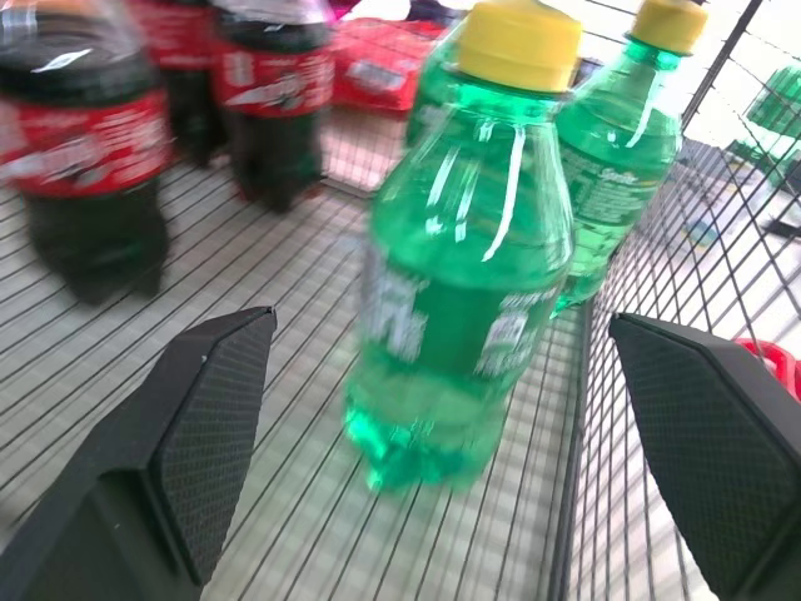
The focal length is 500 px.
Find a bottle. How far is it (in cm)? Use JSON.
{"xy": [471, 237], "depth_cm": 12.6}
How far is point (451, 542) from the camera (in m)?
0.185
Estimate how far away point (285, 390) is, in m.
0.225
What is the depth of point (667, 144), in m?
0.230
